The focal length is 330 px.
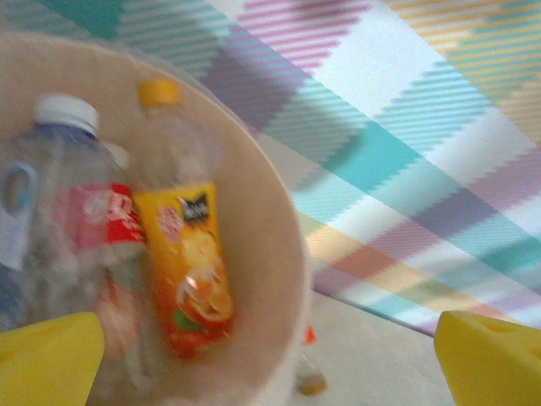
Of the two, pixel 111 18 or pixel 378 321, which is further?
pixel 378 321

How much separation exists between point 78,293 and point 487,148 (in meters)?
0.433

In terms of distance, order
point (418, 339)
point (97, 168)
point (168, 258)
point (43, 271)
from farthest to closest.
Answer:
point (418, 339) > point (168, 258) > point (97, 168) > point (43, 271)

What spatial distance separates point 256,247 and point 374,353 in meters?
0.511

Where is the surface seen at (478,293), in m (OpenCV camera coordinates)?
(0.426, 0.179, 0.656)

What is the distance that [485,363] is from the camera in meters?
0.074

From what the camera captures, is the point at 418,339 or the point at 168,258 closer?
the point at 168,258

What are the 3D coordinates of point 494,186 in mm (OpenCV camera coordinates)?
(300, -23, 430)

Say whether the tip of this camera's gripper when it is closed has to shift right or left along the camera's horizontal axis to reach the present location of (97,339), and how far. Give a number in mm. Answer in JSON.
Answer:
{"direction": "left", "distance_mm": 47}

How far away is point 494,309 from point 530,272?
0.158m

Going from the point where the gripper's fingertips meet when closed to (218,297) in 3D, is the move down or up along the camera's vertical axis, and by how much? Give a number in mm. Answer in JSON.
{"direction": "down", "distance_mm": 37}

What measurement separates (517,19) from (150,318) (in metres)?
0.384

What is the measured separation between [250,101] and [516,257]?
520 mm

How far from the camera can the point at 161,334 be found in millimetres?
246

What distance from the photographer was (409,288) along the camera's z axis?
653mm

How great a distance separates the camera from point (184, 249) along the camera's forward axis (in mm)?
242

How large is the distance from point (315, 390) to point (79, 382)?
500mm

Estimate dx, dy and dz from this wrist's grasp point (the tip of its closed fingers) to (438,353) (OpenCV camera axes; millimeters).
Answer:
(48, 7, 1)

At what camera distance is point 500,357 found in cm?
6.9

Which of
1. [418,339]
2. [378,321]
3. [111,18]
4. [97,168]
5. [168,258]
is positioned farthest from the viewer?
[418,339]

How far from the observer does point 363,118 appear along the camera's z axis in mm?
364

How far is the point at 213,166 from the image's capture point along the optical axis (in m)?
0.277

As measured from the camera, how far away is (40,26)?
1.005 feet

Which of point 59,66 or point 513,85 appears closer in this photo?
point 59,66

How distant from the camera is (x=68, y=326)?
0.261 feet

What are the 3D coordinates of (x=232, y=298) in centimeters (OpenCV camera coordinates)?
(-3.0, 8.5, 29.9)

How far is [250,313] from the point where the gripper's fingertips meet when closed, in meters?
0.180
